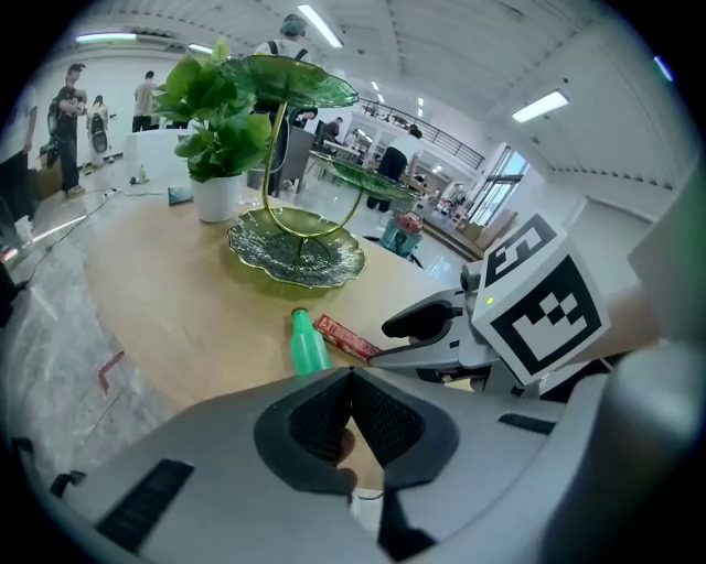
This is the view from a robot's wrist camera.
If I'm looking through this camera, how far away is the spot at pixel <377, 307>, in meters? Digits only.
0.28
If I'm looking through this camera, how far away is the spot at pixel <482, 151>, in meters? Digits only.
3.68
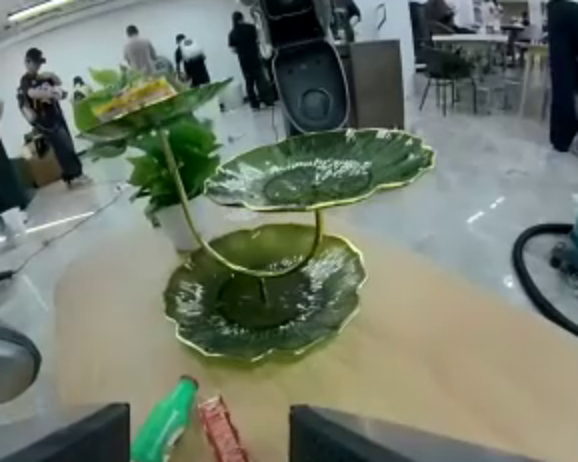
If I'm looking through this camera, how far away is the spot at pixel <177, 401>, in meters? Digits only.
0.23
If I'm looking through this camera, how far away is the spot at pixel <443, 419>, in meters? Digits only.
0.23
